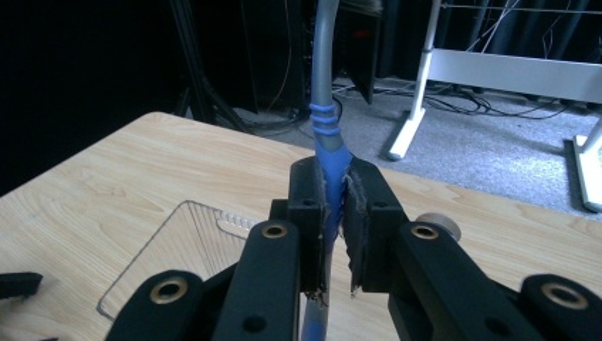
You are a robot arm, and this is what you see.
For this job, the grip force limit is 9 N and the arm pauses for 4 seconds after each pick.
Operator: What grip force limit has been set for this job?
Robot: The grip force limit is 9 N.
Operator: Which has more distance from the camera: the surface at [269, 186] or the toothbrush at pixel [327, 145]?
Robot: surface at [269, 186]
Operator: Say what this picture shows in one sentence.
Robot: A black gripper holds a blue and grey toothbrush upright above a light wooden table with a clear ridged tray on it.
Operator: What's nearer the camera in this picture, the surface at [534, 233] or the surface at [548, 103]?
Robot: surface at [534, 233]
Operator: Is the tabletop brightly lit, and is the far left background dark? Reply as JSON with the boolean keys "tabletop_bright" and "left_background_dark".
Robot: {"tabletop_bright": true, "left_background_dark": true}
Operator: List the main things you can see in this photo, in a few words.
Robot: Gripper, toothbrush, clear tray, wooden table, cables, carpet
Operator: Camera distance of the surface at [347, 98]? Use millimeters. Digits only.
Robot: 1928
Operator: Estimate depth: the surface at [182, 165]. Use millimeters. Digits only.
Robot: 465
